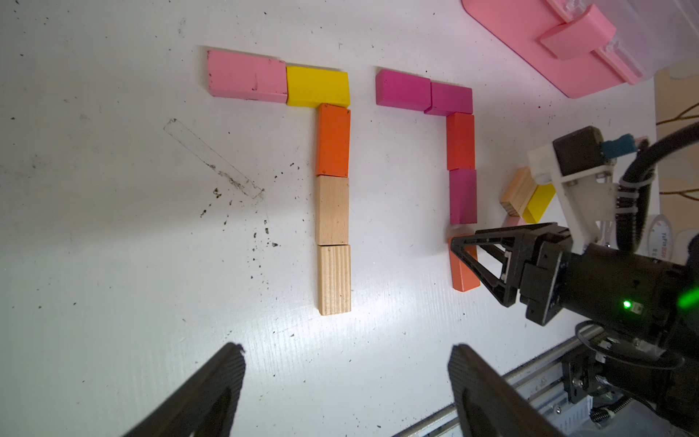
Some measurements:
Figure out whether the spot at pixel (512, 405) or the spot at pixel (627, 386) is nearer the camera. spot at pixel (512, 405)
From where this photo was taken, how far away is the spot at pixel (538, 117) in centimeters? 35
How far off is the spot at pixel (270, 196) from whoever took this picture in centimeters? 22
